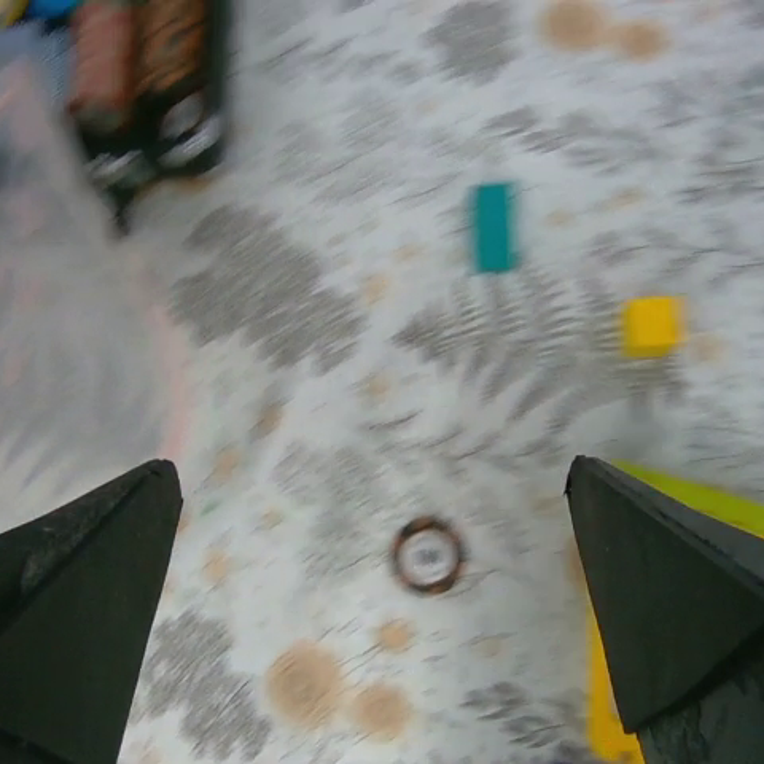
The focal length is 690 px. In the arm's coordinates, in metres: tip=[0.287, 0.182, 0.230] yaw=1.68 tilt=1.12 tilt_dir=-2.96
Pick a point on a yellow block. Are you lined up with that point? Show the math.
Yellow block: at (653, 314)
Spot straight below the gripper: (442, 521)
Gap right in the image ≈ 0.111 m
Gap up in the image ≈ 0.101 m
Image right, in the arm's axes = (cos(yaw), sin(yaw)) = (cos(1.68), sin(1.68)) = (-0.109, 0.994)
Image up, in the arm's axes = (-sin(yaw), cos(yaw)) = (-0.994, -0.109)
Move = gap right · image right + gap up · image up = 0.111 · (-0.109, 0.994) + 0.101 · (-0.994, -0.109) = (-0.112, 0.099) m
Goal = tip + move = (0.287, 0.182) + (-0.112, 0.099) = (0.175, 0.281) m
Distance to move = √((-0.112)² + 0.099²) = 0.149 m
Lined up (within 0.02 m)? 0.149 ≥ 0.02, so no
